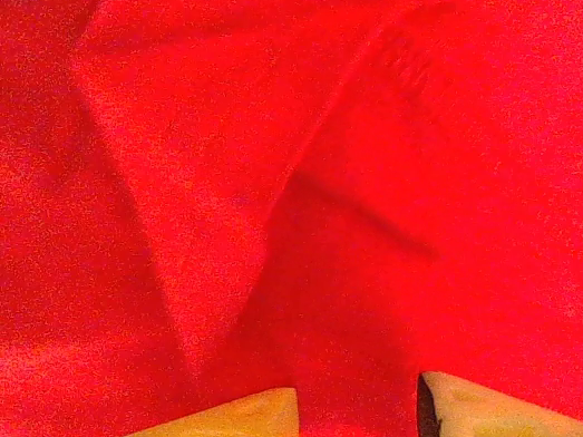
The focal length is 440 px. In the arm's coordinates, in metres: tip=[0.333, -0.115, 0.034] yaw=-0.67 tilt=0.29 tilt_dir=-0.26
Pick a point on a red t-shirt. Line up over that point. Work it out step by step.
Red t-shirt: at (368, 134)
Going straight down, the gripper lands at: (344, 363)
Gap right in the image ≈ 0.008 m
Gap up in the image ≈ 0.053 m
Image right, in the arm's axes = (cos(yaw), sin(yaw)) = (cos(-0.67), sin(-0.67)) = (0.784, -0.621)
Image up, in the arm's axes = (-sin(yaw), cos(yaw)) = (0.621, 0.784)
Move = gap right × image right + gap up × image up = 0.008 × (0.784, -0.621) + 0.053 × (0.621, 0.784) = (0.039, 0.037) m
New position = tip + move = (0.333, -0.115) + (0.039, 0.037) = (0.372, -0.078) m
Distance to move = √(0.039² + 0.037²) = 0.054 m
Lined up already (within 0.02 m)? 0.054 ≥ 0.02, so no
